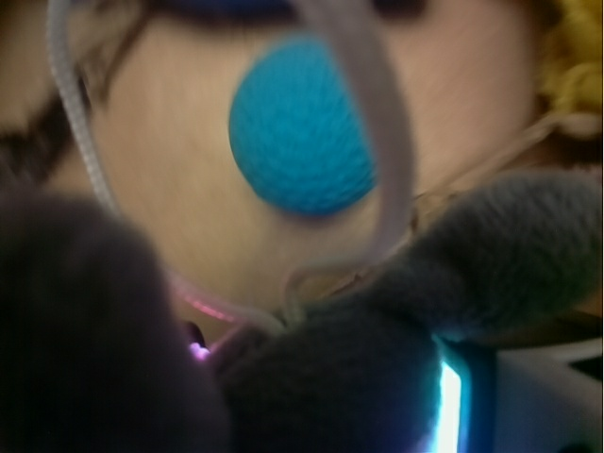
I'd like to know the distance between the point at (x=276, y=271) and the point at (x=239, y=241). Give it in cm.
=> 1.7 cm
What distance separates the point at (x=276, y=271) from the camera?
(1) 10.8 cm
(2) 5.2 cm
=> 1
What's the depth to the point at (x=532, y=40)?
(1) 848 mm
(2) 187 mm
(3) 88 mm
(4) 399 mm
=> 3
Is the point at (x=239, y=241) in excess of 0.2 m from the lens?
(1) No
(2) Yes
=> 1
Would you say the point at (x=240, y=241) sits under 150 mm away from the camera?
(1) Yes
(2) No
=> 1
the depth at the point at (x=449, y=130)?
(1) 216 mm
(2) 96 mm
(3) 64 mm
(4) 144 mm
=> 2
